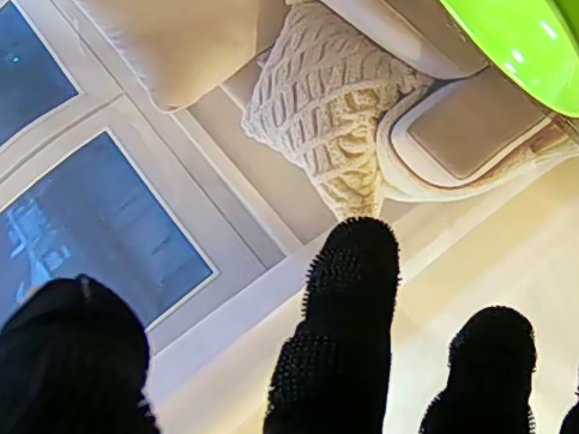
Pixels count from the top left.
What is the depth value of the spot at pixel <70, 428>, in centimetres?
6.8

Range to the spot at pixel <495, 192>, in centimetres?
57.1

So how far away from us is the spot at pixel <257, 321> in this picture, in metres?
0.576

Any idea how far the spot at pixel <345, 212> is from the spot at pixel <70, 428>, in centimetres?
53.9

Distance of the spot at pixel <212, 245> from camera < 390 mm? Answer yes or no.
no

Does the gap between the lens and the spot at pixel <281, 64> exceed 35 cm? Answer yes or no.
yes

